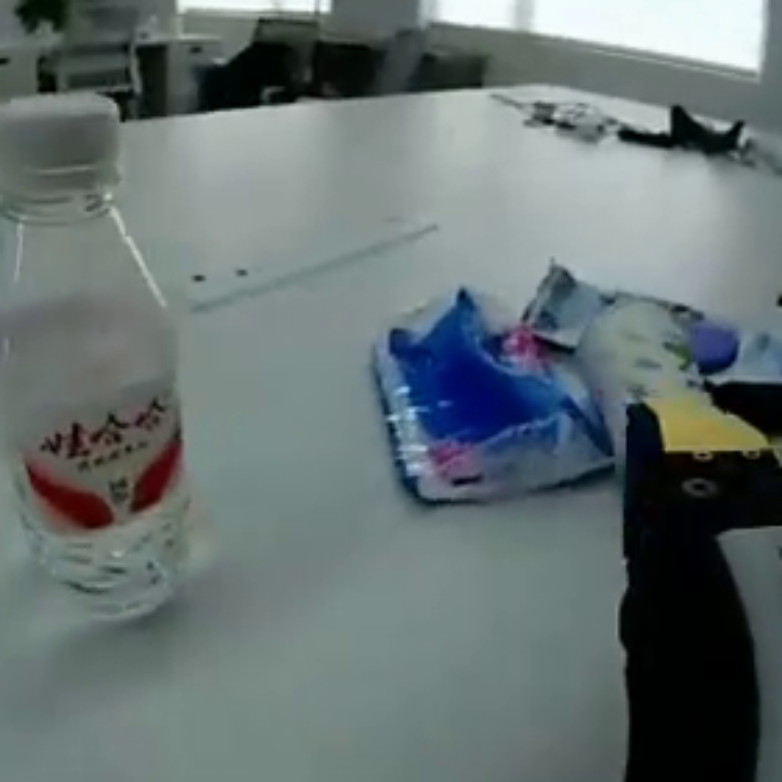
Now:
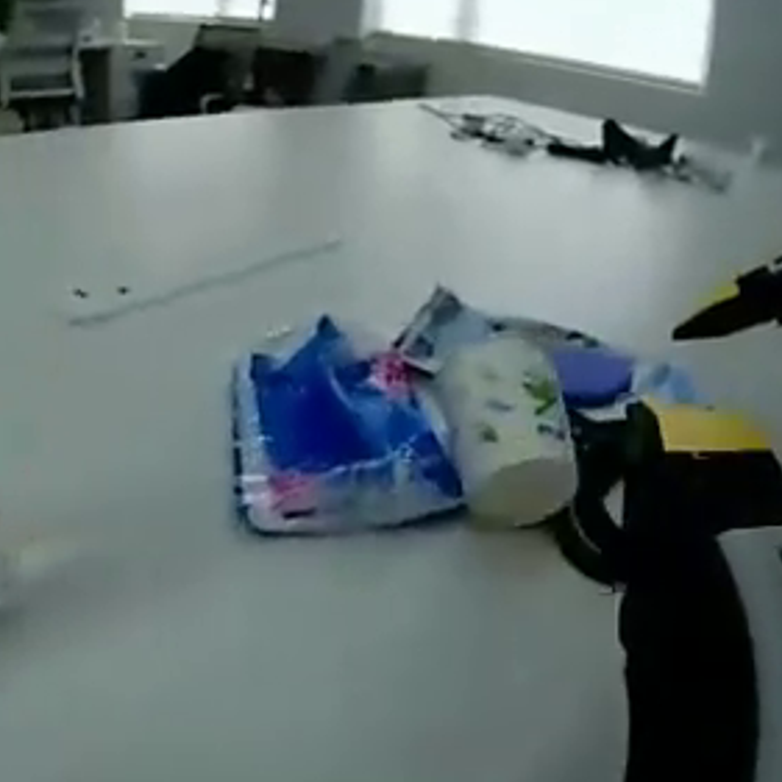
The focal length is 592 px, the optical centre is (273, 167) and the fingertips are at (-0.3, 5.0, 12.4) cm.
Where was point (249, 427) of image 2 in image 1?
[398, 400]
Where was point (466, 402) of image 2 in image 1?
[612, 363]
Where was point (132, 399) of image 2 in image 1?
[273, 379]
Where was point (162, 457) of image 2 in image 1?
[316, 433]
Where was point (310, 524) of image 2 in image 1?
[477, 490]
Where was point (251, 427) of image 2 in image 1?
[401, 400]
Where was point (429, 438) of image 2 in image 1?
[571, 404]
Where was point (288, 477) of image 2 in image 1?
[444, 446]
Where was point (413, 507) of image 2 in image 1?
[570, 468]
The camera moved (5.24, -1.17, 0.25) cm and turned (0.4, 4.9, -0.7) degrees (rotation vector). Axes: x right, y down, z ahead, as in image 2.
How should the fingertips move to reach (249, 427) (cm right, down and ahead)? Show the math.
Same point in image 1: (398, 400)
Lens distortion: too large to triangulate
Estimated depth ≈ 29.2 cm
Right of the camera ≈ -1.3 cm
Down from the camera ≈ 13.7 cm
From the fingertips = (right, down, depth) − fingertips = (-1.3, 13.7, 29.2) − (-0.3, 5.0, 12.4) = (-1.0, 8.7, 16.8) cm
Between the fingers? no
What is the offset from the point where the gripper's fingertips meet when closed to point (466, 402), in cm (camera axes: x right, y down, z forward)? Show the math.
Same point in image 1: (612, 363)
Lens distortion: too large to triangulate
Estimated depth ≈ 25.5 cm
Right of the camera ≈ 9.2 cm
Down from the camera ≈ 11.1 cm
From the fingertips = (right, down, depth) − fingertips = (9.2, 11.1, 25.5) − (-0.3, 5.0, 12.4) = (9.5, 6.1, 13.1) cm
Between the fingers? no
